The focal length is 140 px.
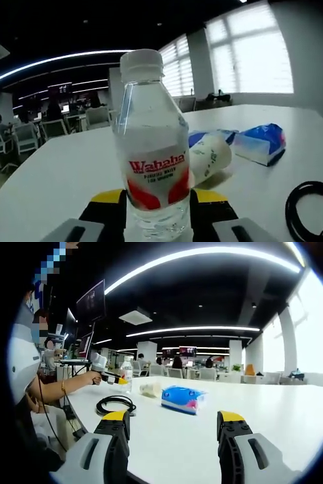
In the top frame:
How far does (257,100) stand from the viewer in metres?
2.262

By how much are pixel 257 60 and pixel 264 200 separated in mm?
2970

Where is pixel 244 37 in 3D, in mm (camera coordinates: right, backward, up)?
(1792, -2160, 1839)

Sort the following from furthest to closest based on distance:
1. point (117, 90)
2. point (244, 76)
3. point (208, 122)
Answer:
point (117, 90), point (244, 76), point (208, 122)

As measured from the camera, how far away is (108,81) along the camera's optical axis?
5.221m

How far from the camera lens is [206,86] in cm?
350.5

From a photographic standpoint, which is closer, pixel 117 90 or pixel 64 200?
pixel 64 200

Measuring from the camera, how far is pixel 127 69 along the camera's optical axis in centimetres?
8.6

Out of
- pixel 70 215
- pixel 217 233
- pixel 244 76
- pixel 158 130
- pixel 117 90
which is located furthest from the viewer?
pixel 117 90

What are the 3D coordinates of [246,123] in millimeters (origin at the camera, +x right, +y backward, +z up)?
(424, -597, -9)

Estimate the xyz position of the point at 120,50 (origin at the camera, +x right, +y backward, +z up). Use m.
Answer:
(-1.391, -4.108, 2.428)

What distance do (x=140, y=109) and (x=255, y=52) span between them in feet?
10.183

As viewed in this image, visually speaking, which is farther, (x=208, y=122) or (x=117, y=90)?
(x=117, y=90)

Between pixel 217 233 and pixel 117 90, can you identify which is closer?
pixel 217 233

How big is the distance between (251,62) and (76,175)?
3158 mm

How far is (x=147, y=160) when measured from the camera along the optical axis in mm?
82

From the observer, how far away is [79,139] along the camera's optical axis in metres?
0.621

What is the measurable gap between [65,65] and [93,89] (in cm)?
154.7

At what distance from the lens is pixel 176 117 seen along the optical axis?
0.294 ft

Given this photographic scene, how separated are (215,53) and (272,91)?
1758mm

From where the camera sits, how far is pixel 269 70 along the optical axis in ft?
6.194

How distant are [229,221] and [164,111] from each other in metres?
0.079

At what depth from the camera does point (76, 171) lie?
0.282m
